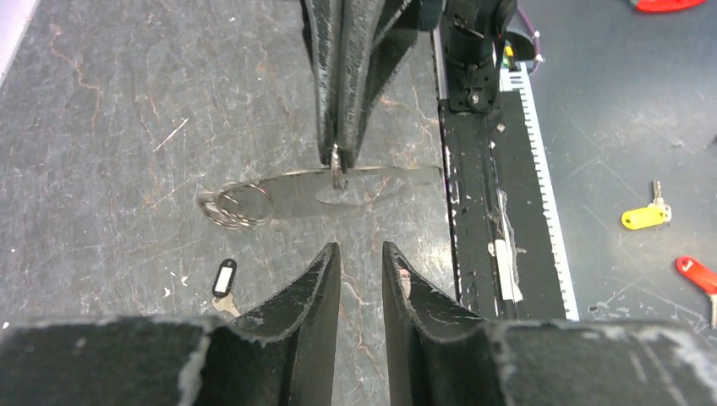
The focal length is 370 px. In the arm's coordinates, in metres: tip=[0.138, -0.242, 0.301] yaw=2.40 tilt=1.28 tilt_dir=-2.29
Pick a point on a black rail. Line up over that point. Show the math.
Black rail: at (473, 204)
Spot straight below the gripper: (389, 318)
Gap right in the picture ≈ 0.111 m
Gap up in the picture ≈ 0.136 m
Picture right, in the arm's axes = (cos(yaw), sin(yaw)) = (cos(2.40), sin(2.40)) = (-0.737, 0.675)
Picture up, in the arm's axes = (-sin(yaw), cos(yaw)) = (-0.675, -0.737)
Move = gap right × picture right + gap up × picture up = 0.111 × (-0.737, 0.675) + 0.136 × (-0.675, -0.737) = (-0.174, -0.025) m
New position = tip + move = (0.138, -0.242) + (-0.174, -0.025) = (-0.036, -0.267) m
Length of the move = √((-0.174)² + (-0.025)²) = 0.176 m
Already lined up (within 0.02 m)? 0.176 ≥ 0.02, so no
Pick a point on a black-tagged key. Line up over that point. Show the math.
Black-tagged key: at (224, 280)
Spot straight below the gripper: (389, 318)
Gap right in the picture ≈ -0.198 m
Gap up in the picture ≈ 0.048 m
Picture right, in the arm's axes = (cos(yaw), sin(yaw)) = (cos(2.40), sin(2.40)) = (-0.737, 0.675)
Picture up, in the arm's axes = (-sin(yaw), cos(yaw)) = (-0.675, -0.737)
Move = gap right × picture right + gap up × picture up = -0.198 × (-0.737, 0.675) + 0.048 × (-0.675, -0.737) = (0.114, -0.169) m
New position = tip + move = (0.138, -0.242) + (0.114, -0.169) = (0.252, -0.411) m
Length of the move = √(0.114² + (-0.169)²) = 0.204 m
Already lined up (within 0.02 m)? 0.204 ≥ 0.02, so no
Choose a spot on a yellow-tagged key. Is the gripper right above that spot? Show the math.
Yellow-tagged key: at (643, 218)
Spot straight below the gripper: (389, 318)
Gap right in the picture ≈ 0.305 m
Gap up in the picture ≈ 0.106 m
Picture right, in the arm's axes = (cos(yaw), sin(yaw)) = (cos(2.40), sin(2.40)) = (-0.737, 0.675)
Picture up, in the arm's axes = (-sin(yaw), cos(yaw)) = (-0.675, -0.737)
Move = gap right × picture right + gap up × picture up = 0.305 × (-0.737, 0.675) + 0.106 × (-0.675, -0.737) = (-0.296, 0.128) m
New position = tip + move = (0.138, -0.242) + (-0.296, 0.128) = (-0.158, -0.114) m
Length of the move = √((-0.296)² + 0.128²) = 0.322 m
Lined up (within 0.02 m)? 0.322 ≥ 0.02, so no
